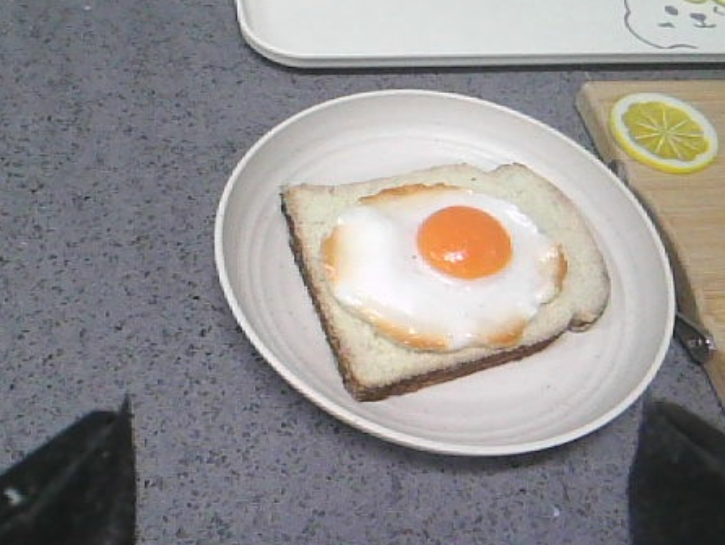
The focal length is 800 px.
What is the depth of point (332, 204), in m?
0.350
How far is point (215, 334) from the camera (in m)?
0.326
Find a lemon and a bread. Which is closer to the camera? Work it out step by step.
Lemon: at (659, 129), depth ≈ 42.8 cm
Bread: at (381, 368), depth ≈ 30.8 cm
Depths: 30.8 < 42.8
Answer: bread
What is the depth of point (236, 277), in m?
0.323
